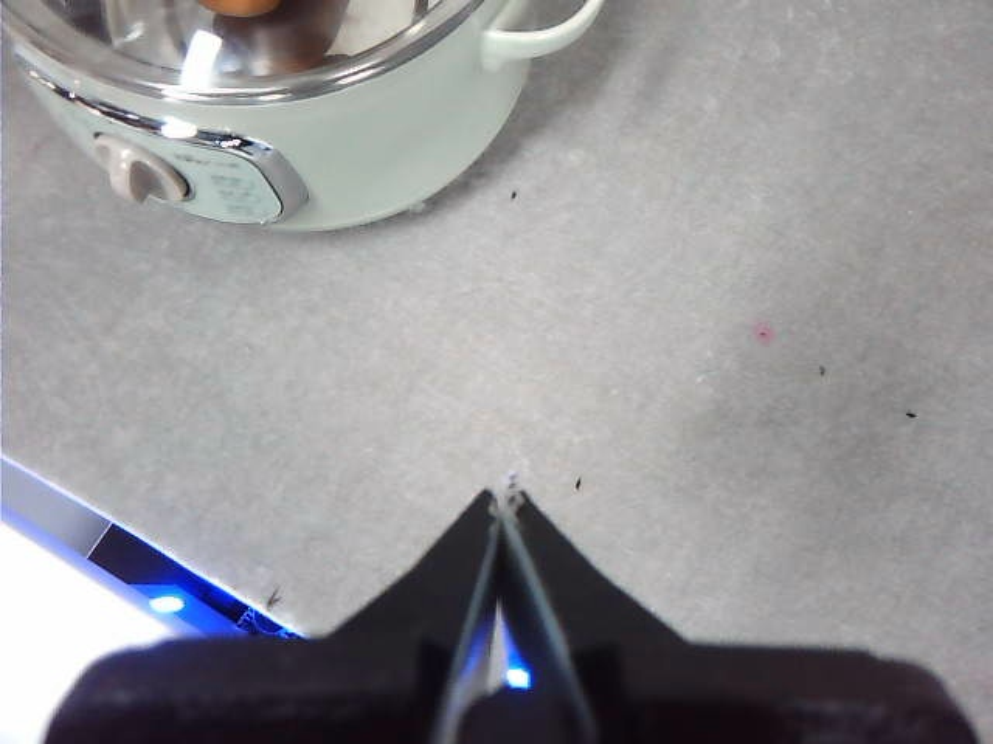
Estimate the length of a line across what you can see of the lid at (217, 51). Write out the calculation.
Actual size ~ 14.1 cm
Edge pixels: (39, 51), (422, 51)
Size in the image = 422 - 39 = 383 px
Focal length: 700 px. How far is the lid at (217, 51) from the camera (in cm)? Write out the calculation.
Depth = focal length * actual size / size in the image = 700 * 14.1 / 383 = 25.8 cm
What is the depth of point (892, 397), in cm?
39.1
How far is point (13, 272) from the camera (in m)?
0.380
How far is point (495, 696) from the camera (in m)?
0.091
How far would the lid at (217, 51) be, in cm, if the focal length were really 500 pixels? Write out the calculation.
Depth = focal length * actual size / size in the image = 500 * 14.1 / 383 = 18.4 cm
